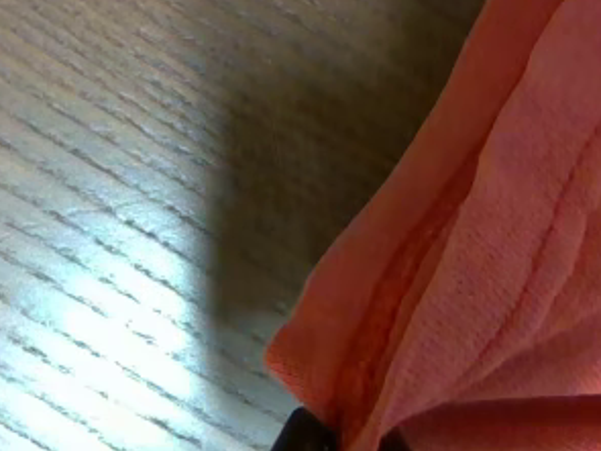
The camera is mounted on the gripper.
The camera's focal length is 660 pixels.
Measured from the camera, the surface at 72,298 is 5.2 inches away.
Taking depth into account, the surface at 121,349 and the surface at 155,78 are 2.1 inches apart.
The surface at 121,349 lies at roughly 5.3 inches from the camera.
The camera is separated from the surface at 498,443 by 4.9 inches.
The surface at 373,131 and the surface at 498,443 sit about 2.5 inches from each other.
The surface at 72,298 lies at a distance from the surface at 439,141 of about 3.0 inches.
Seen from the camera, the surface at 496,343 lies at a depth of 4.8 inches.
